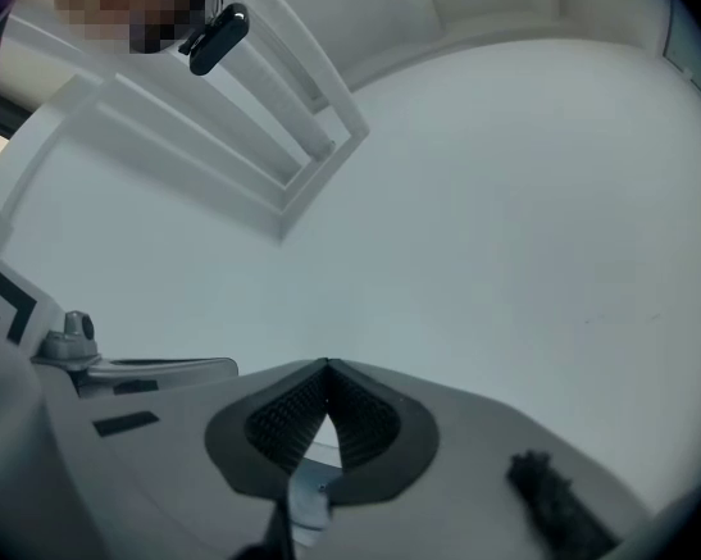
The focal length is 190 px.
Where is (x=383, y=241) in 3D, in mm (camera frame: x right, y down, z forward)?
(110, -125, 623)

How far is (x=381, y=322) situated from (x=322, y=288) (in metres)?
0.244

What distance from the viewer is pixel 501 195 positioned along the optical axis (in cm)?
47.5

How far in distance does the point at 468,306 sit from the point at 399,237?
28.6 centimetres

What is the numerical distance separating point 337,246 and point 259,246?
346mm

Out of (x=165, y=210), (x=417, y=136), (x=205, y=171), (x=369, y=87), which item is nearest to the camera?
(x=165, y=210)

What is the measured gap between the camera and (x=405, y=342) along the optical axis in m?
0.527

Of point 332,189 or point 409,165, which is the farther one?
point 332,189

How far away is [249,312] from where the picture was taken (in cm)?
66.6

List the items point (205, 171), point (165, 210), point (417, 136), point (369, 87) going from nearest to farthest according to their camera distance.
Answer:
point (165, 210)
point (205, 171)
point (417, 136)
point (369, 87)

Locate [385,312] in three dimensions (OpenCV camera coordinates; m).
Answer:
(0.102, 0.095, 0.572)

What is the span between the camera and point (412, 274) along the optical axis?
1.838 feet

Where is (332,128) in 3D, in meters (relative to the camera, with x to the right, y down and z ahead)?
(-0.084, -0.835, 0.884)

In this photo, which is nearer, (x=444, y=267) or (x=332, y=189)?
(x=444, y=267)

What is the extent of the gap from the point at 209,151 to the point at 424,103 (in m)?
0.970

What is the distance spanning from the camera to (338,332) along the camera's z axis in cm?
62.3

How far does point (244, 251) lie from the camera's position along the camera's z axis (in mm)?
684

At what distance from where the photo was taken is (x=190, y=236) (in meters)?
0.493

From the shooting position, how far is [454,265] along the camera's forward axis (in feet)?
1.676

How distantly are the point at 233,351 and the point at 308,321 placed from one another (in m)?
0.284

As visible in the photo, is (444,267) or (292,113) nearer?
(444,267)

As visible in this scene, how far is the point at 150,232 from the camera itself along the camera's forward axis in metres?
0.380

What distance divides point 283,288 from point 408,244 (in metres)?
0.517
